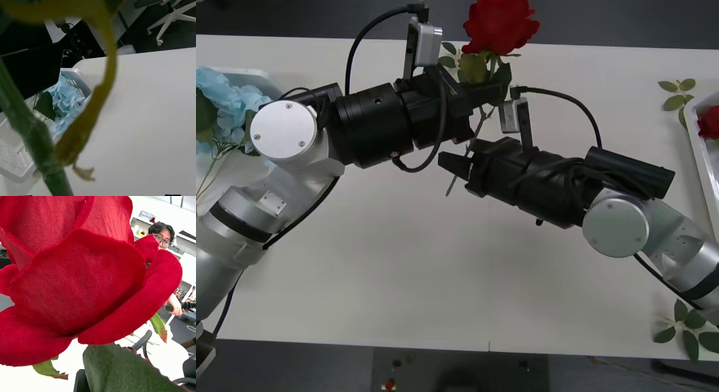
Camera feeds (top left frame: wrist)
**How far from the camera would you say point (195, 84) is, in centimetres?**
Its depth is about 38.2 centimetres.

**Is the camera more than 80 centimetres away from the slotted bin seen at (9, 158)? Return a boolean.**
False

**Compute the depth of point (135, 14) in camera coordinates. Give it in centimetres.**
About 284.8 centimetres.

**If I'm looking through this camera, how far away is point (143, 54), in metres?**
Around 0.605 metres.

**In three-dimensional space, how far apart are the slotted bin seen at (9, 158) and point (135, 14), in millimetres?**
Close to 2905 millimetres.

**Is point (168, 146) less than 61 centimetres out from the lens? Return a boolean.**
True

